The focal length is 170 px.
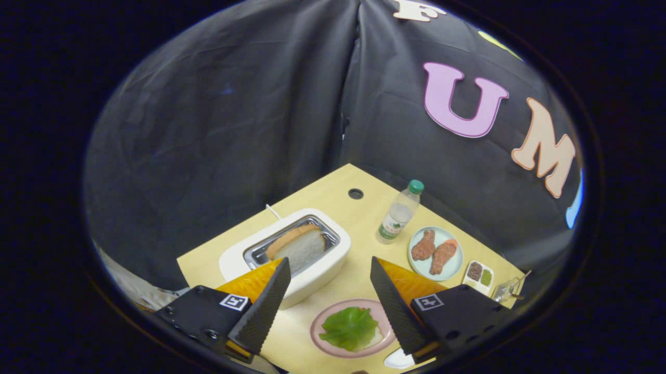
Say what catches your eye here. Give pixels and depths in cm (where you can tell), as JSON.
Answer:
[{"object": "pale yellow table", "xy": [333, 200], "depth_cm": 57.8}, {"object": "white rounded toaster", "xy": [322, 268], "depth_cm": 22.6}, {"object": "brown crust", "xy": [286, 239], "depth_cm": 21.2}, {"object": "small white two-compartment dish", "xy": [479, 275]}, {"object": "ruffled leafy greens", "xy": [349, 326]}, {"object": "green cap", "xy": [415, 187], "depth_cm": 31.7}]

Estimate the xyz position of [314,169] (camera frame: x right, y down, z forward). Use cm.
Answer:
(-11.2, -13.2, 80.4)

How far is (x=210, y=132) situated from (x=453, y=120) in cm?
84.1

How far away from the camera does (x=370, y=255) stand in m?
0.43

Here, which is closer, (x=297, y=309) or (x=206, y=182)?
(x=297, y=309)

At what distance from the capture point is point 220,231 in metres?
0.64

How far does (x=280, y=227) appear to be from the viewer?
0.27 meters

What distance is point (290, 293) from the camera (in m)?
0.19

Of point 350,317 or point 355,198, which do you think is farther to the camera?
point 355,198

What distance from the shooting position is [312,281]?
0.698 ft

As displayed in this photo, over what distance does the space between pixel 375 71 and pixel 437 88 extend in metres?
0.27

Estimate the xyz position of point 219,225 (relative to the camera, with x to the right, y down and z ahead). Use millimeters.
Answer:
(-524, 162, 618)

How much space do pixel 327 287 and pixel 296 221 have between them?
213mm

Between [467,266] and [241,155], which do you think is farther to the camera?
[241,155]

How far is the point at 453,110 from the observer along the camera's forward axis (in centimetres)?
43.9

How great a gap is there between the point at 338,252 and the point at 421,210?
46.0 centimetres

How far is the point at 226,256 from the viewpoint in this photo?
8.33 inches

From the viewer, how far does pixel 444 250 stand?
41.7 cm
